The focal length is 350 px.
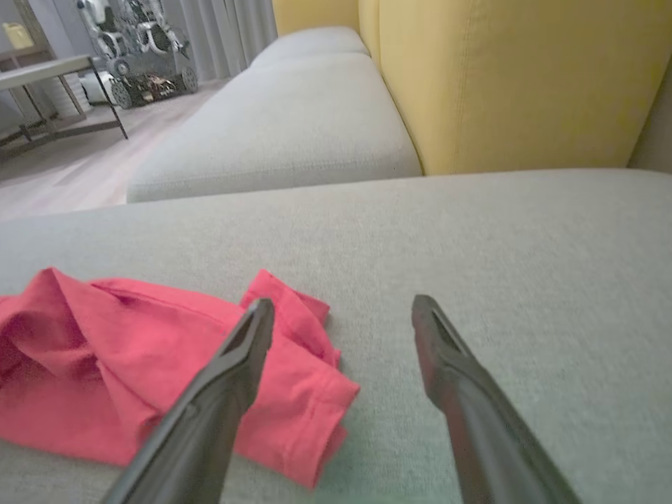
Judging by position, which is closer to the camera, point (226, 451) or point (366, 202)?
point (226, 451)

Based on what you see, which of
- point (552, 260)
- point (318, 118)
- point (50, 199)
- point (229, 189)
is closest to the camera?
point (552, 260)

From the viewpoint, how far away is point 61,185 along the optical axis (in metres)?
1.657

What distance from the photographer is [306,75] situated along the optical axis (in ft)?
3.541

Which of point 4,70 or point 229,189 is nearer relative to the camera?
point 229,189

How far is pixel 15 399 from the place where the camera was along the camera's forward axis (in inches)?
7.71

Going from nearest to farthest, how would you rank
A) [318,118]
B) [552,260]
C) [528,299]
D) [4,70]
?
[528,299]
[552,260]
[318,118]
[4,70]

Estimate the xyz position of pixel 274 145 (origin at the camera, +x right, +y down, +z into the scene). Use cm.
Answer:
(-11.2, -19.4, 64.8)

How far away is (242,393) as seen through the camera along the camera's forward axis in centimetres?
8.2

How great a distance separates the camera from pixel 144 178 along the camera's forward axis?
645 millimetres

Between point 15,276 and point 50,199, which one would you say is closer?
point 15,276

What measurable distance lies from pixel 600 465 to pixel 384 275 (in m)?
0.172

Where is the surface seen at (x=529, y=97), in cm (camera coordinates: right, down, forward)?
(26.5, -21.1, 48.2)

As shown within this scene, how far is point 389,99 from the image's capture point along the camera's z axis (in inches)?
34.74

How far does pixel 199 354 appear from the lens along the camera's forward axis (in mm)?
182

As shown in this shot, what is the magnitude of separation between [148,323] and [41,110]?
3311 millimetres

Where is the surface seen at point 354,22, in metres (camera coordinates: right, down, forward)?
(0.127, -1.561, 2.447)

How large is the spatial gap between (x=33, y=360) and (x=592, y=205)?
1.555 ft

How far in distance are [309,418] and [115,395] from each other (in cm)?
10.7

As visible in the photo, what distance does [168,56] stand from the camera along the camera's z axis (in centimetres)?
298.8

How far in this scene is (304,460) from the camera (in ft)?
0.480

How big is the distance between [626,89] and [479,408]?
1.979 ft

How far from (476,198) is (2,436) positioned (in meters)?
0.421
